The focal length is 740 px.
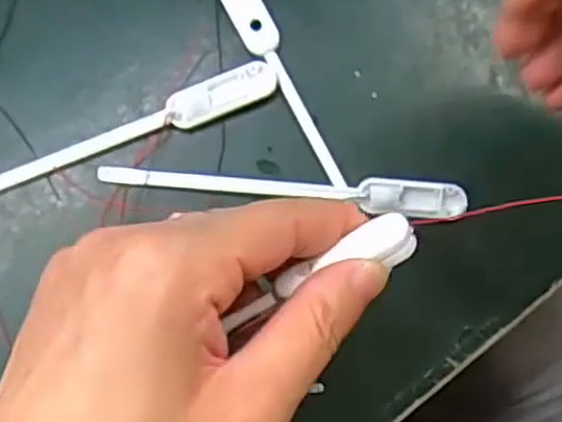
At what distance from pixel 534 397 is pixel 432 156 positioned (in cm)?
21.3

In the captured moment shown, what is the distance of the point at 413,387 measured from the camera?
297 mm

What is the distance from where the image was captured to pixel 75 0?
0.314 m

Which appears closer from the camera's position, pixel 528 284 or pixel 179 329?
pixel 179 329

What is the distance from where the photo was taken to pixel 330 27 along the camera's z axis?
312 millimetres

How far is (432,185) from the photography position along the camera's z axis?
302 mm

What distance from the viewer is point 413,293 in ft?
0.982

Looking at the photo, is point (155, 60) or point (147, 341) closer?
point (147, 341)

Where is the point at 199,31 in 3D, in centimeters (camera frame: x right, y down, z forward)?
(-3.2, -7.3, 31.2)

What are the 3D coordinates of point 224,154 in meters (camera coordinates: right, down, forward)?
(-0.022, -0.023, 0.306)

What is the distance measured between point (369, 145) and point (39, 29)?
139 mm

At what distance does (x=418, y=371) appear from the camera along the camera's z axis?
0.297 meters

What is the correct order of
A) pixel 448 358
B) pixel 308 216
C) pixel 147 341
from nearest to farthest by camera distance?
pixel 147 341 → pixel 308 216 → pixel 448 358

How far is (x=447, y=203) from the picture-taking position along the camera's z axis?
11.83 inches

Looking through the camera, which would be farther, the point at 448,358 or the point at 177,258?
the point at 448,358

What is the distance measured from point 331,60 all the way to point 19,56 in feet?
0.403

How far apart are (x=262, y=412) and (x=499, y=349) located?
0.299m

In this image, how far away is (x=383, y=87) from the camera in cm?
31.1

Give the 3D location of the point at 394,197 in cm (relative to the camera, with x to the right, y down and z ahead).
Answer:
(4.6, -0.6, 29.8)

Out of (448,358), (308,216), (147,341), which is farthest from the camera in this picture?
(448,358)

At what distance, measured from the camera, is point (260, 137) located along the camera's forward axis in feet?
1.010

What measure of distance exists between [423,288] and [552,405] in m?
0.199

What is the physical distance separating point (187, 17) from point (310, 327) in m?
0.165
